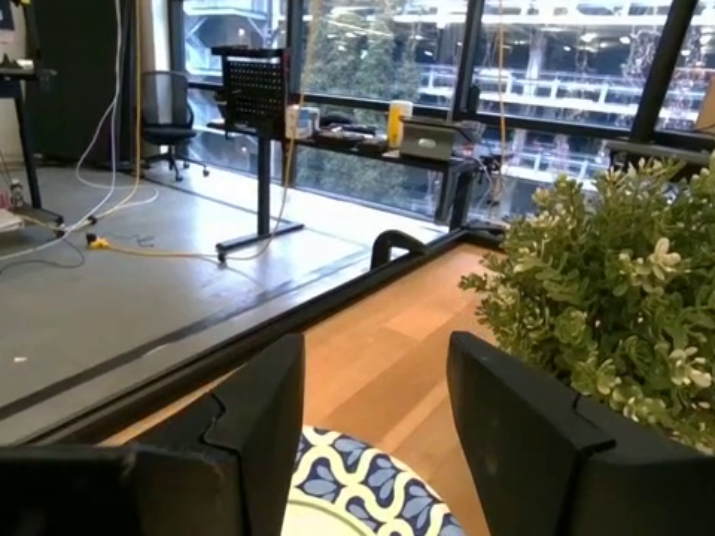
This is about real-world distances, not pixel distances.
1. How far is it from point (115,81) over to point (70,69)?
31.9cm
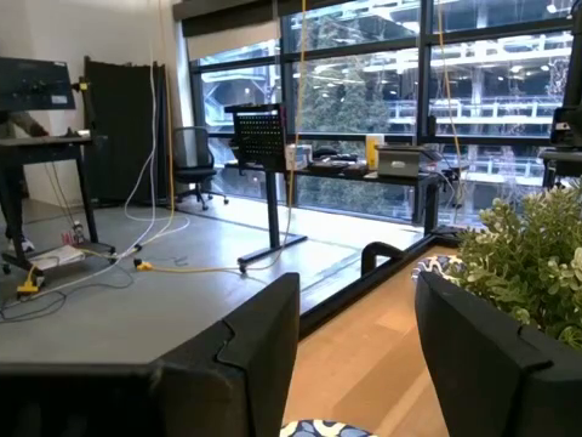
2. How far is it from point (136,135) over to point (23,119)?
119.9cm
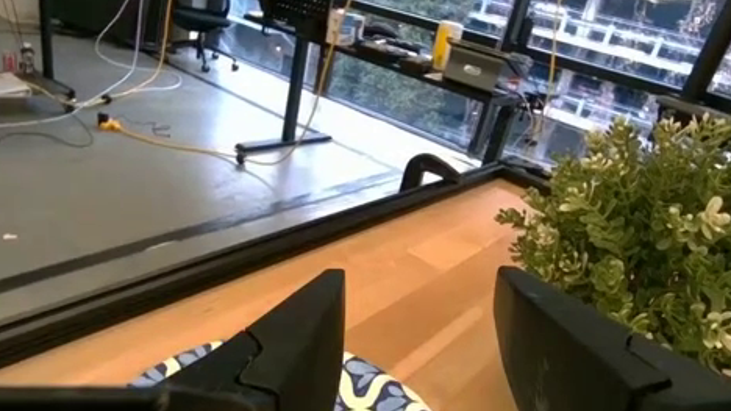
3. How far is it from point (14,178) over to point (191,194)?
67.5cm
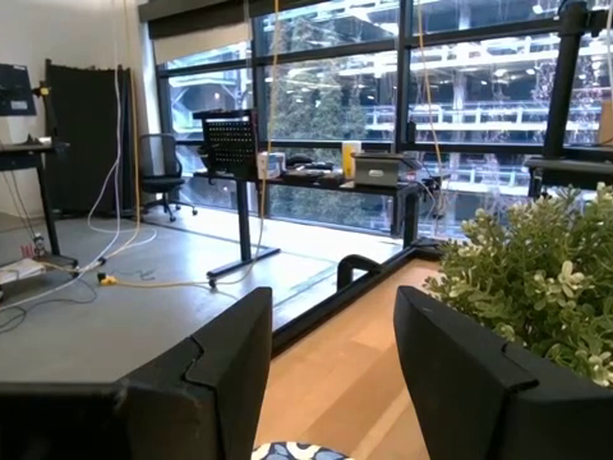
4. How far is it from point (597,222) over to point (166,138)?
426.8cm
